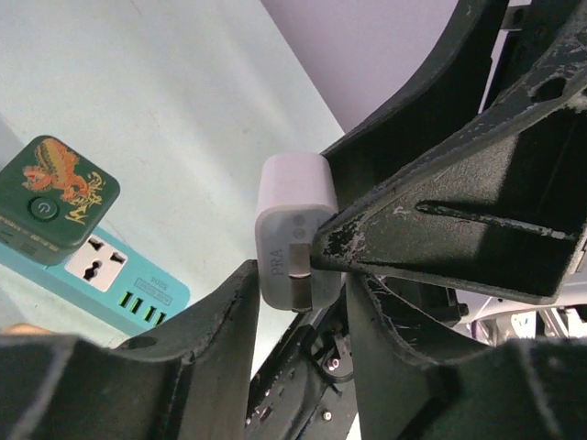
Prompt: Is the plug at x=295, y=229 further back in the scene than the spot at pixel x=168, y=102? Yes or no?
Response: No.

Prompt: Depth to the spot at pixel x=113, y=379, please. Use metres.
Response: 0.044

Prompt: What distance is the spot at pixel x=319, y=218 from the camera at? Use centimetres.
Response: 11.9

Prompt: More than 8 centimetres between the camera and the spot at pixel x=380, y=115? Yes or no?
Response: Yes.

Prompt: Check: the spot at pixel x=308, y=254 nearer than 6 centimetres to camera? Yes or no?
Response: No.

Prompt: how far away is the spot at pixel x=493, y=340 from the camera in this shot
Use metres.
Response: 0.804

